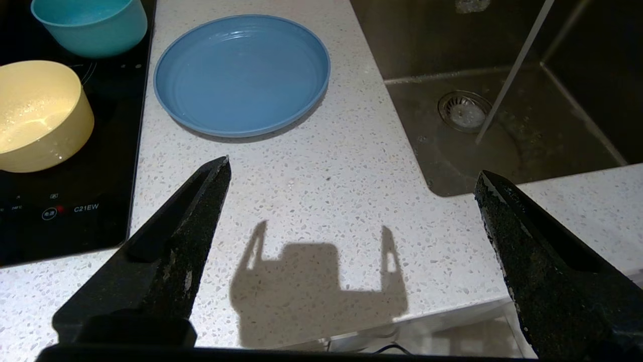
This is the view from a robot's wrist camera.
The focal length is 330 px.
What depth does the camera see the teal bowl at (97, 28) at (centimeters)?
36.8 centimeters.
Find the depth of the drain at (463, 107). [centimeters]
70.9 centimeters.
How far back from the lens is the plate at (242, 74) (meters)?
0.402 meters.
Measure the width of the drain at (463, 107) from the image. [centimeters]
10.2 centimeters.
